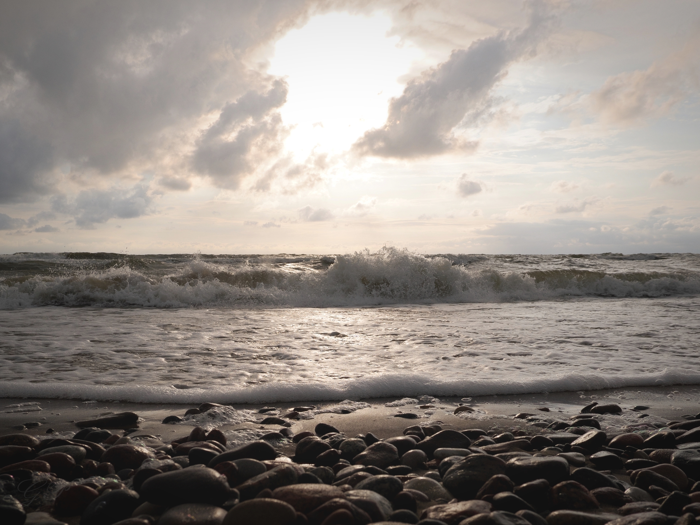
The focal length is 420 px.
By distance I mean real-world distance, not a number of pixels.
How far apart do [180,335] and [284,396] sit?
9.92 feet

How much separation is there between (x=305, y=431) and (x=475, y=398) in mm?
1614

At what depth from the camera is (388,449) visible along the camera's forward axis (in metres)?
2.38

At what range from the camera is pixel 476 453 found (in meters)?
2.32

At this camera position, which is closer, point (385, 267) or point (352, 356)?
point (352, 356)

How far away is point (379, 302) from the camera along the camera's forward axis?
35.9 ft

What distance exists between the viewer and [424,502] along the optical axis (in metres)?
1.90

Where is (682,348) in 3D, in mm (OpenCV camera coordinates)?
(4062, 1051, 5176)

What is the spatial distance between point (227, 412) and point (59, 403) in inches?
57.6

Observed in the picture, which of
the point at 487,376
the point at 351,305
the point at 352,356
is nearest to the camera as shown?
the point at 487,376

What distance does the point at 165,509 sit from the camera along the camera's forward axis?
5.73 ft

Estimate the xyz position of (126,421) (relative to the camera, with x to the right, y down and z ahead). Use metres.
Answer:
(-1.56, 1.11, 2.95)

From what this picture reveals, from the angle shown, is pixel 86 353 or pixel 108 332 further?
pixel 108 332

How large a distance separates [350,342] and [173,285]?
6.53 meters

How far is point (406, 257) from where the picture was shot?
13.1 m

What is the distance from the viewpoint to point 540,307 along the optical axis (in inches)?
377

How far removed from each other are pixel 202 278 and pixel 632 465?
38.6 feet

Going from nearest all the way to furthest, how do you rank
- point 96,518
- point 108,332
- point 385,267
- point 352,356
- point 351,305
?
1. point 96,518
2. point 352,356
3. point 108,332
4. point 351,305
5. point 385,267

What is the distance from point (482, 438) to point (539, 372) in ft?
6.15

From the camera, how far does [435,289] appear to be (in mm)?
11968

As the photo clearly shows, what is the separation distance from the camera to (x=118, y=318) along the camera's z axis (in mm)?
7674

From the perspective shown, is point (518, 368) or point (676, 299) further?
point (676, 299)

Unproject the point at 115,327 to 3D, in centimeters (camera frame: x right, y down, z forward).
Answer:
(-368, 102, 661)
